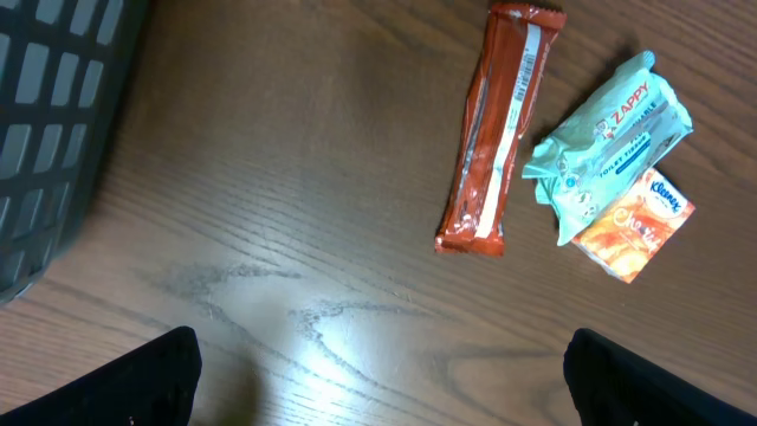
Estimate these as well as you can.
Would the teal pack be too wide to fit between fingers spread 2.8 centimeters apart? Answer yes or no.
Yes.

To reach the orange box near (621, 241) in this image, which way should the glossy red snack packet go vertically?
Down.

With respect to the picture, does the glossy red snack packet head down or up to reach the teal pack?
Down.

